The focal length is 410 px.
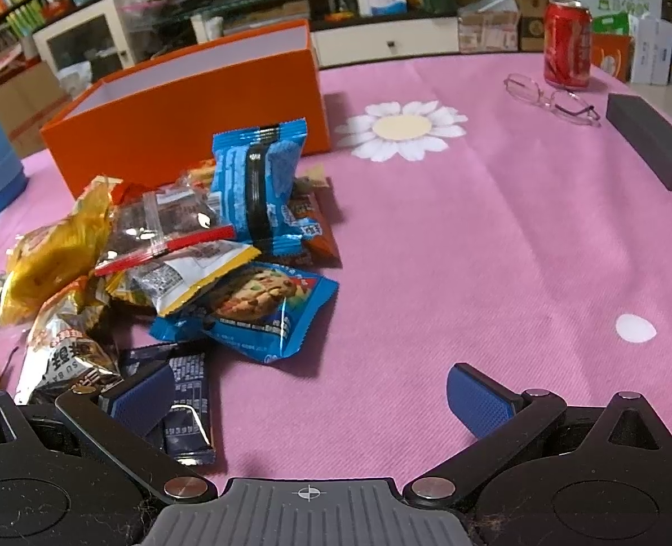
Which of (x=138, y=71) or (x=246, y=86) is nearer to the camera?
(x=246, y=86)

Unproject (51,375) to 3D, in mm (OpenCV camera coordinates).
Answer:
(-139, 51, 168)

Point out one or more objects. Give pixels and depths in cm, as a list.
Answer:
- dark block (655, 142): 28.7 cm
- dark blue bar (186, 404): 19.4 cm
- red can (568, 43): 39.9 cm
- blue wafer packet (257, 184): 25.2 cm
- blue cookie packet (248, 314): 21.8 cm

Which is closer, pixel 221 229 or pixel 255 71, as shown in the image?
pixel 221 229

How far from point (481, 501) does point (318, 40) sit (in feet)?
5.520

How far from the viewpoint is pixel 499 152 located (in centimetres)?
34.8

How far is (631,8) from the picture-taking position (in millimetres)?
1237

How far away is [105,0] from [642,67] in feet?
7.813

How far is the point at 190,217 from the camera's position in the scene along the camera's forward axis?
23.3cm

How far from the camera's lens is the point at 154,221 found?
0.757ft

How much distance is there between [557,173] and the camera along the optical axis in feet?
1.026

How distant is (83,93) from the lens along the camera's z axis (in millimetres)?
413

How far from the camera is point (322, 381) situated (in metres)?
0.212

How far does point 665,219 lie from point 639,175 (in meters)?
0.064

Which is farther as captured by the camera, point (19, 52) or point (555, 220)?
point (19, 52)

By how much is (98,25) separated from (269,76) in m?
1.734

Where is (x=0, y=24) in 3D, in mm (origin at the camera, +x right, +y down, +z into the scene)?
(-1821, -1367, 1439)

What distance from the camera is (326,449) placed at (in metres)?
0.184
